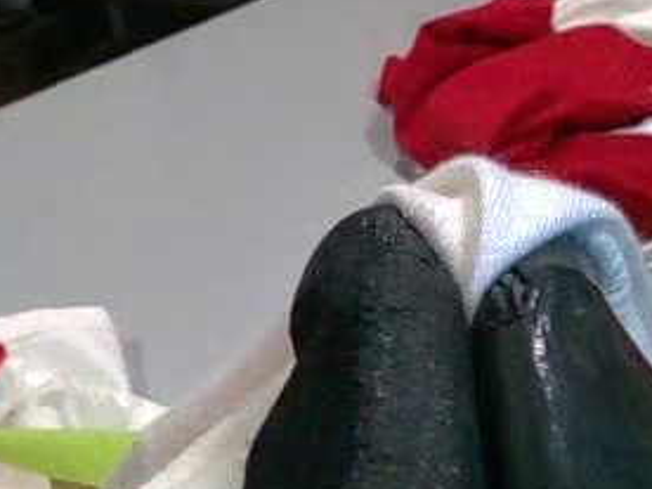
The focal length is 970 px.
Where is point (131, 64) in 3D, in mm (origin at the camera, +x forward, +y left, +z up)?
(871, 176, 163)

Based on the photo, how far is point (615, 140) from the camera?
509mm

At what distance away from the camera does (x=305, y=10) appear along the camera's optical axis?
94.0 centimetres

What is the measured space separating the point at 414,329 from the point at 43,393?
0.36 metres

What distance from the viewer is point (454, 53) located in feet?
2.09

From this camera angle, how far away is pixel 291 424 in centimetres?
6.8

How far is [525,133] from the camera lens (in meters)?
0.53

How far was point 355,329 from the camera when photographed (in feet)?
0.24

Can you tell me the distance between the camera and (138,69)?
2.824 feet

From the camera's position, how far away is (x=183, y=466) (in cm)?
10.8

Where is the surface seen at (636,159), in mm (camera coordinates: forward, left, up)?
(486, -160, 44)

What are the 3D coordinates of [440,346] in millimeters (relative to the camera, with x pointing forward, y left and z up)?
(70, -8, -7)

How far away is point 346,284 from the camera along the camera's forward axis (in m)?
0.08

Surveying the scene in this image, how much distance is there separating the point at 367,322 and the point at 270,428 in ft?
0.03
